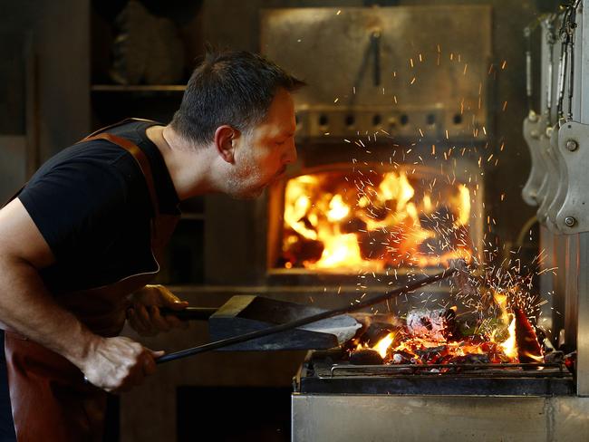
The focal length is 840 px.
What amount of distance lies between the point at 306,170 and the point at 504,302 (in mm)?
2087

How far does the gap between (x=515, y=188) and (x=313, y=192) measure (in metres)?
1.13

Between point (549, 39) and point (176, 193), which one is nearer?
point (176, 193)

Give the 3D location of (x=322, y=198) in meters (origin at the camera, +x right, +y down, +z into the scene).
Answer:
(0.16, -0.13, 4.82)

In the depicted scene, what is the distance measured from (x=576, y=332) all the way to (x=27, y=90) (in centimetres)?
347

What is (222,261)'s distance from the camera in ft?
15.8

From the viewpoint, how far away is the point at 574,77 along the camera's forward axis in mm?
2805

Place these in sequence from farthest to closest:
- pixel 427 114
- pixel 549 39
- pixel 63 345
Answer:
pixel 427 114 → pixel 549 39 → pixel 63 345

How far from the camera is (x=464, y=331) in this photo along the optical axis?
113 inches

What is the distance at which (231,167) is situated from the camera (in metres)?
2.54

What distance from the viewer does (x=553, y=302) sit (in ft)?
10.8

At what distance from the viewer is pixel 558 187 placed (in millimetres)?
2717

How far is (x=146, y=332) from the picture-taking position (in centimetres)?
284

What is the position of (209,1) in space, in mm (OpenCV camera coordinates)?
(-479, -1243, 4777)

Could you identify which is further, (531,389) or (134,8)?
(134,8)

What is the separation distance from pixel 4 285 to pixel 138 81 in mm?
2863

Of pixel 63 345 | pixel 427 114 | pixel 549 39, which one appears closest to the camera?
pixel 63 345

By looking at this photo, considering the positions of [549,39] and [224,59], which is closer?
[224,59]

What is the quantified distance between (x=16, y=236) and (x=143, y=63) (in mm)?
2865

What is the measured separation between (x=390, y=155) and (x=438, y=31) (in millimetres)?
731

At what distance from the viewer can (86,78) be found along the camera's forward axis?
4801mm

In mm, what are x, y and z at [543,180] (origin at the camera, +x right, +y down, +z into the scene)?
(1067, -173, 3623)

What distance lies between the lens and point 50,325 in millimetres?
2244
